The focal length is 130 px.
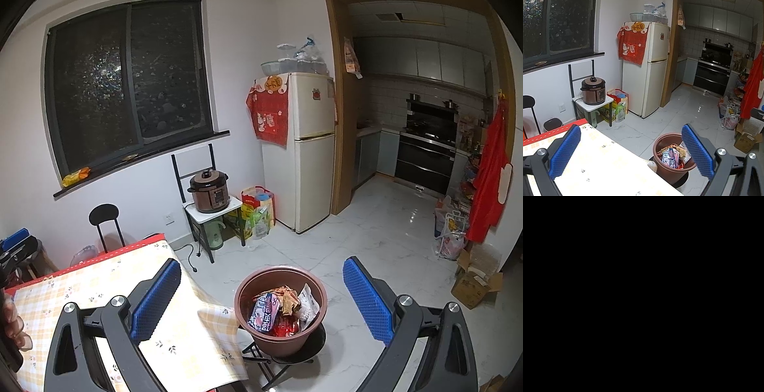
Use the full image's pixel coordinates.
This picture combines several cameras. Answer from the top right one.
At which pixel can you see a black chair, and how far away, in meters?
[523, 107], 0.692 meters

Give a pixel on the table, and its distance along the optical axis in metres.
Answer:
(598,174), 0.398 metres

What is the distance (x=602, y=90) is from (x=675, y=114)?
1326mm

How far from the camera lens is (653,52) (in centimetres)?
147.4

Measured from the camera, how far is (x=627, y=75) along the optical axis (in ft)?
5.939

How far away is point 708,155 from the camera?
73 mm

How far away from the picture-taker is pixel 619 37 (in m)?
1.600

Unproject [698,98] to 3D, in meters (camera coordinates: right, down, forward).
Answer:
(1.289, 0.034, 2.750)

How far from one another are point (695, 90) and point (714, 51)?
1209mm

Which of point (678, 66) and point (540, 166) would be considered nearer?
point (540, 166)

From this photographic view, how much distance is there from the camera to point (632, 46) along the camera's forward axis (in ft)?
5.113

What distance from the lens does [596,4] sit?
1244 mm

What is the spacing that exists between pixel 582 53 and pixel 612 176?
1504 mm

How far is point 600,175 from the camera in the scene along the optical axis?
395 mm

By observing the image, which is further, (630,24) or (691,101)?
(691,101)

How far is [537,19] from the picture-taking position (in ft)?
2.489

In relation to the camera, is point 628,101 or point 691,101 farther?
point 691,101

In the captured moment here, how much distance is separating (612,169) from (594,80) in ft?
3.500

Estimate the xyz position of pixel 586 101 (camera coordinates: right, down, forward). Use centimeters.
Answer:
(-62.0, 4.5, 129.8)
